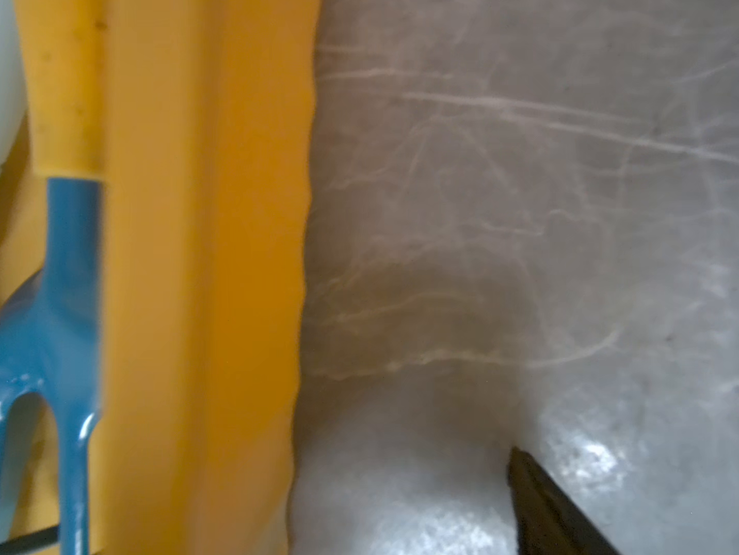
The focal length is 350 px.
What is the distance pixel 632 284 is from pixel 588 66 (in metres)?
0.05

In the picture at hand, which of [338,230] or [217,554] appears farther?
[338,230]

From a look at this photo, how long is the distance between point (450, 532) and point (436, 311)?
0.06 m

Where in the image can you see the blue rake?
(54,336)

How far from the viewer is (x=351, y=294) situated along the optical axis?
4.10 inches

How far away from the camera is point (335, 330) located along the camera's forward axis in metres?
0.11

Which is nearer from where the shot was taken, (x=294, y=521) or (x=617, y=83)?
(x=617, y=83)

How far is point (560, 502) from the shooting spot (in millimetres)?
74

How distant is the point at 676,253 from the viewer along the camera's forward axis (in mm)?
87

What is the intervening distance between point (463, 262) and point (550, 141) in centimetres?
3.8

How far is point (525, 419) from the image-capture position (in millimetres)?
96

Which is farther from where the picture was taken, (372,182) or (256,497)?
(372,182)

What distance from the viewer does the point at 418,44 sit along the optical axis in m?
0.10

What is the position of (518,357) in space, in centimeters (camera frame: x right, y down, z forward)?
(4.2, 2.1, 9.6)

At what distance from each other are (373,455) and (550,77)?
0.364 feet

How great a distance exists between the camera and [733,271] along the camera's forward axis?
0.09m

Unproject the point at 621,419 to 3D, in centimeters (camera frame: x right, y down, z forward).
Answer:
(6.7, 3.5, 9.2)

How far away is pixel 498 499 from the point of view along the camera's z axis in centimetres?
9.9
